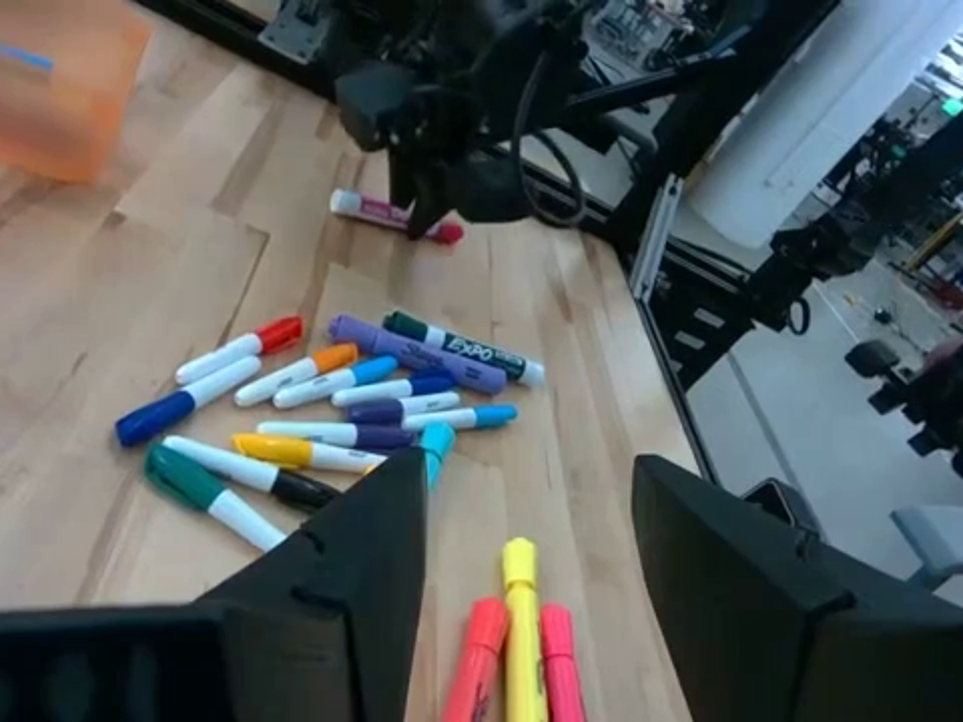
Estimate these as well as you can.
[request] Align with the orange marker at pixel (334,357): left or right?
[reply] Left
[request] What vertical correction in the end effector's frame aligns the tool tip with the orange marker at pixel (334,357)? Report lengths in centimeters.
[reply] 6.7 centimeters down
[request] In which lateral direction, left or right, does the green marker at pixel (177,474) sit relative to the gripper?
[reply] Left
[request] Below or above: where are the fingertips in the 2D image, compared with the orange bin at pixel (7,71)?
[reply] Below
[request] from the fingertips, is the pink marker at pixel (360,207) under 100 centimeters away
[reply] Yes
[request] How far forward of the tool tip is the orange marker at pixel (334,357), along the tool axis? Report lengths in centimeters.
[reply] 25.4 centimeters
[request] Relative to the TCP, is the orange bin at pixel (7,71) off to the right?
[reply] No
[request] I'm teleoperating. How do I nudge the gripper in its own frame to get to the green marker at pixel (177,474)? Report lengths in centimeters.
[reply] 13.7 centimeters left; 8.0 centimeters down; 14.2 centimeters forward
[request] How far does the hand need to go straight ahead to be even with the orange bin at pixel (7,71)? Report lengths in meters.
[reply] 0.269 meters
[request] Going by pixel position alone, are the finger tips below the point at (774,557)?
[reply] No
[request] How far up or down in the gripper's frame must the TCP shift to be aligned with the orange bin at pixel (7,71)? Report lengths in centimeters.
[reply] 8.6 centimeters up
